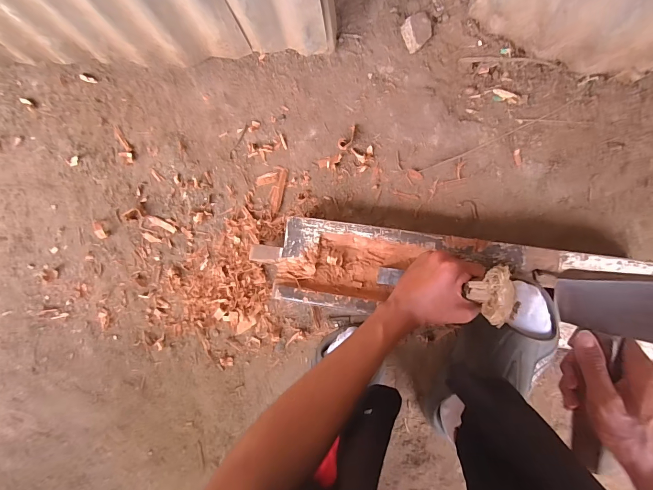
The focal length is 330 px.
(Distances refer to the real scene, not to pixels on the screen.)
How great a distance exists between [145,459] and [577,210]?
0.844 meters

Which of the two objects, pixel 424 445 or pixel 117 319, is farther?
pixel 117 319

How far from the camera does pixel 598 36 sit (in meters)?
0.473

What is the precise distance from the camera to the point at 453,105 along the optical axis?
56.5 cm

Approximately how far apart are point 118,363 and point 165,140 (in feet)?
1.367

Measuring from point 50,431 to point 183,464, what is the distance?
265 millimetres

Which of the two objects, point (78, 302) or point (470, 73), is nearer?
point (470, 73)

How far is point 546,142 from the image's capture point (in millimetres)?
542

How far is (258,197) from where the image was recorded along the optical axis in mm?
592

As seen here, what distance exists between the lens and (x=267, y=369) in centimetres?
58.7

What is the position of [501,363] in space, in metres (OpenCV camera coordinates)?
(0.228, 0.156, 0.436)

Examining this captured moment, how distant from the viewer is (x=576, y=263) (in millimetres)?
474

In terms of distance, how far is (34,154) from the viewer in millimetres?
624

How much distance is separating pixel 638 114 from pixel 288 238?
591 mm

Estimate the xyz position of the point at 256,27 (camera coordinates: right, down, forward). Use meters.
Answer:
(-0.106, -0.327, 0.503)

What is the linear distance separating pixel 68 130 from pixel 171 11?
1.059 feet

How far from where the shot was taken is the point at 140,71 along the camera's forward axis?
1.982ft

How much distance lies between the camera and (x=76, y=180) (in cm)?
62.1

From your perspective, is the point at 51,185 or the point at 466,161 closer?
the point at 466,161

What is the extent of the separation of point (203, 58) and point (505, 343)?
2.128 feet

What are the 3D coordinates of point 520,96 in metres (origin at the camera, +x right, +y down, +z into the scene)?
(0.324, -0.248, 0.558)
